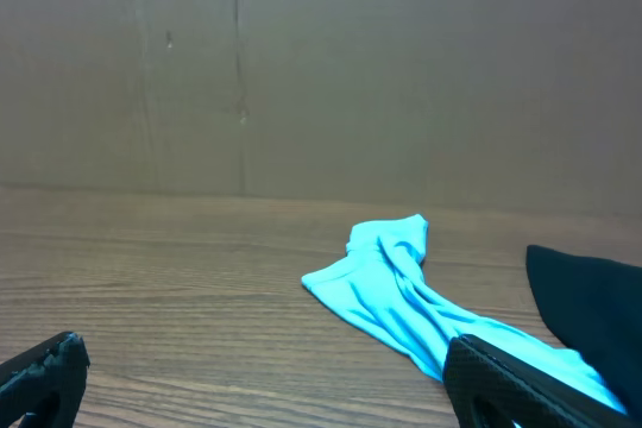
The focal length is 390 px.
Is the black garment at pixel (590, 290) on the left or right of the gripper as seen in the photo?
Right.

How much further along its pointing direction must the tool tip go to reach the level of the black garment at pixel (590, 290)? Answer in inches.
Approximately 10.0 inches.

